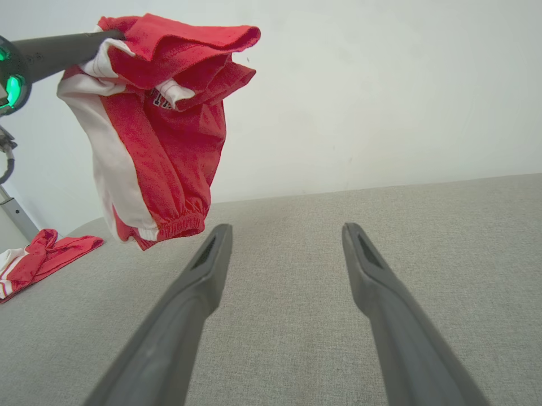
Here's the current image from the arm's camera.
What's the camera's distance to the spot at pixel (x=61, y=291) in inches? 15.8
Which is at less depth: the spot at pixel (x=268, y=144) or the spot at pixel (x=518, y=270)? spot at pixel (x=518, y=270)
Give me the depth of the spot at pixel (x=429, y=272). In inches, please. 10.5
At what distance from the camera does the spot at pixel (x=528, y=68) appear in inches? 16.8
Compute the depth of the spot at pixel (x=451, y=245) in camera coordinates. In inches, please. 11.5
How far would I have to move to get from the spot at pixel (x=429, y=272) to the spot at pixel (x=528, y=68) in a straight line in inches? 17.6
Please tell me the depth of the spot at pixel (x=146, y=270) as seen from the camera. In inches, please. 15.2
